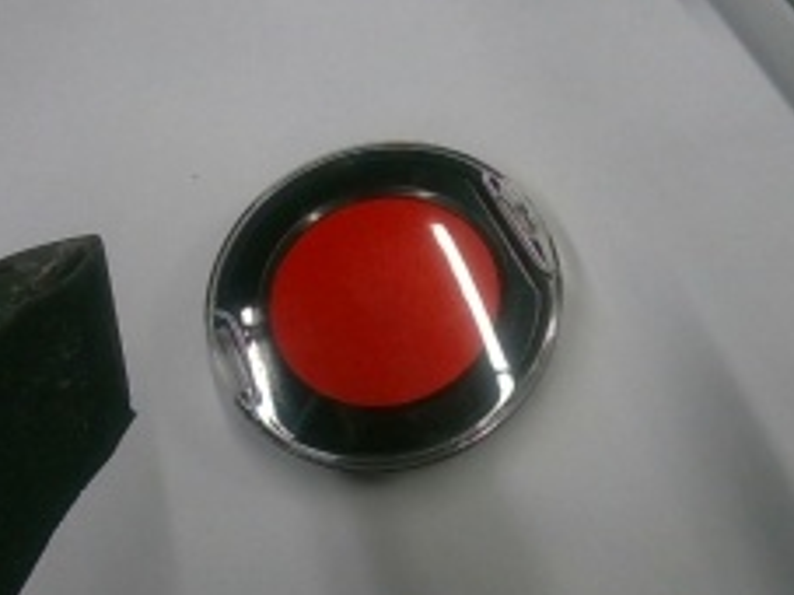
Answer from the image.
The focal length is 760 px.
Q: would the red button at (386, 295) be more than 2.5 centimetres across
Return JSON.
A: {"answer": true}
